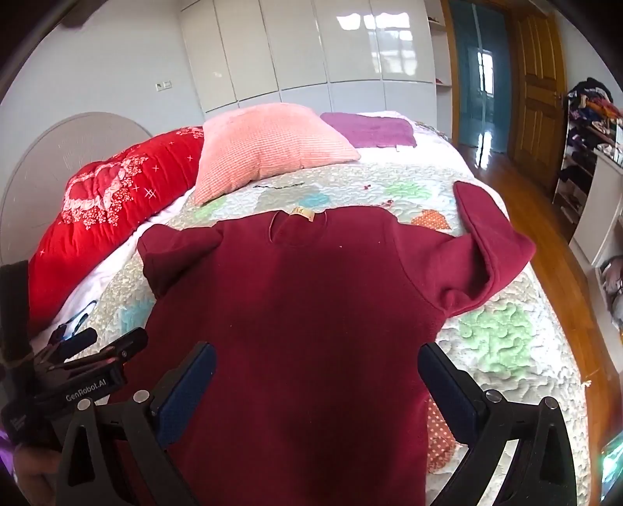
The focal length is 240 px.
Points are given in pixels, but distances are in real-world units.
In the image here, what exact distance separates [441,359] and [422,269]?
0.617ft

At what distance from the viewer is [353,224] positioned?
13.51 inches

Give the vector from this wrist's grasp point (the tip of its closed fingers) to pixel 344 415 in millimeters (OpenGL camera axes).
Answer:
(24, -76, -42)

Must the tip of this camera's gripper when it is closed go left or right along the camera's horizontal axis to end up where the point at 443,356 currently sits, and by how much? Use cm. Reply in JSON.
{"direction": "right", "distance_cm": 5.5}

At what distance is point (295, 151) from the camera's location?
0.506m

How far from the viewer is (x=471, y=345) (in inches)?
7.52

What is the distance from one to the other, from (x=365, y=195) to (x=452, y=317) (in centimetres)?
28.6

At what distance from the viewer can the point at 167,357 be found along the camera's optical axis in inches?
9.24

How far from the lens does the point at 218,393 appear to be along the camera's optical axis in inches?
7.84

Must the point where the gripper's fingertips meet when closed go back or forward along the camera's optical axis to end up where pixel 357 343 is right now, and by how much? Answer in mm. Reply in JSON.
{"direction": "forward", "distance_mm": 85}

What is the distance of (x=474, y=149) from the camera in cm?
207.2

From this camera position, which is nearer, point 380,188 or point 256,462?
point 256,462

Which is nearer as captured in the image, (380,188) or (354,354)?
(354,354)

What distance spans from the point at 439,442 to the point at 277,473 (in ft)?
0.433

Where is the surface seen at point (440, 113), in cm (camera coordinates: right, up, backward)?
(129.1, 163.6, -174.5)

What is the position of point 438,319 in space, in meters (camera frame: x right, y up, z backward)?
(0.123, -0.042, -0.209)

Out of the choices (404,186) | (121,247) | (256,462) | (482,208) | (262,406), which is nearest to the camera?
(256,462)

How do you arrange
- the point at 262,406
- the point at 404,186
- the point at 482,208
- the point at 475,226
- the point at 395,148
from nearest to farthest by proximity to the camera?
1. the point at 262,406
2. the point at 475,226
3. the point at 482,208
4. the point at 404,186
5. the point at 395,148

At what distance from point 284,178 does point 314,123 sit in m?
0.164

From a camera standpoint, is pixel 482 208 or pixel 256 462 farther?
pixel 482 208

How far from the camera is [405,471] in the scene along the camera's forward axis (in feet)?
0.417

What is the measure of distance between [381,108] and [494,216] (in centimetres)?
177.2

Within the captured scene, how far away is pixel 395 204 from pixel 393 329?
247mm

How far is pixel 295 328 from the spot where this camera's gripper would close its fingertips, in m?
0.113

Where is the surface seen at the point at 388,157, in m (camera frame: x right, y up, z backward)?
(0.204, 0.320, -0.564)

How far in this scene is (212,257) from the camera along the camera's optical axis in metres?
0.344

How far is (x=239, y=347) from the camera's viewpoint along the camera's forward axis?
0.764 feet
